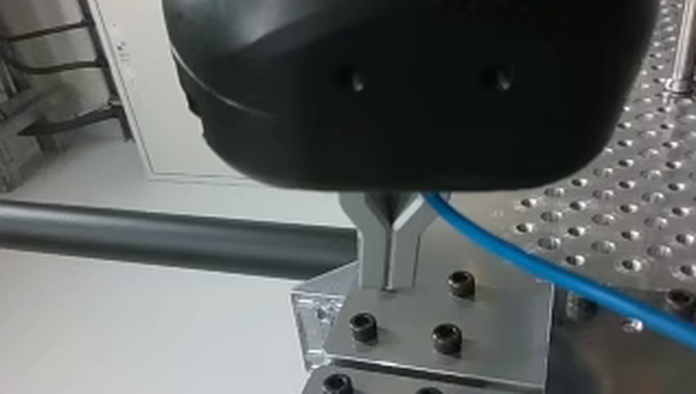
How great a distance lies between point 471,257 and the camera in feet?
0.87

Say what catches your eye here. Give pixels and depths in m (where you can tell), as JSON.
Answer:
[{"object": "bolted plate", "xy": [480, 342], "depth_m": 0.225}, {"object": "upright post", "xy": [688, 25], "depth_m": 0.359}, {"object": "blue cable", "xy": [633, 307]}]

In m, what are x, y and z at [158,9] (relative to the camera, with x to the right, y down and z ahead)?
(-0.427, -0.421, 1.530)

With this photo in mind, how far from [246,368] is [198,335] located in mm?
144

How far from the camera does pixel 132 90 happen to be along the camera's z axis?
1.68m

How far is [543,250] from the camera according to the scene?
10.41 inches

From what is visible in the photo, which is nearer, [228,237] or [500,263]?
[500,263]

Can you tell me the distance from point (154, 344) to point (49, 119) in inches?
40.36

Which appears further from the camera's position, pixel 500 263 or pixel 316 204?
pixel 316 204

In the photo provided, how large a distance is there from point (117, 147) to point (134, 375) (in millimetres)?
1000

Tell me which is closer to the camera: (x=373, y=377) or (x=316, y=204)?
(x=373, y=377)

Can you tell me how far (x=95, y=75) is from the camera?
6.314ft

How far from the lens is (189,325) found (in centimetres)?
128.1

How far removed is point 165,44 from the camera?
5.165 ft

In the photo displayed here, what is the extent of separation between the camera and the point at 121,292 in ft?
4.60

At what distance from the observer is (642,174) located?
308 millimetres

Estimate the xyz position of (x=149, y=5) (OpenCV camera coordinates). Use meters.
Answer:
(-0.446, -0.430, 1.530)

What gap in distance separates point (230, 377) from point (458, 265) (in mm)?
961
